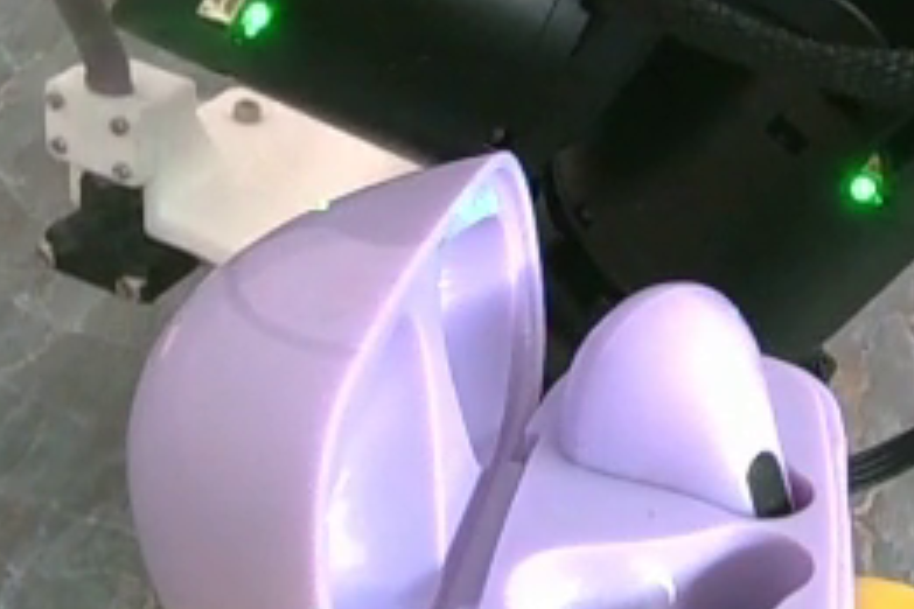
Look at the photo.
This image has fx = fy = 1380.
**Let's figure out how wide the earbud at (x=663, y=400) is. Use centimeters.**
1.2 centimeters

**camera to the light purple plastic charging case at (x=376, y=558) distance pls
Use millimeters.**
69 millimeters

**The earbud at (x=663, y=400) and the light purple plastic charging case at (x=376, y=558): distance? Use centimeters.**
2.0 centimeters

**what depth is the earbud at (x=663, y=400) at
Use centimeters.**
8.0 centimeters

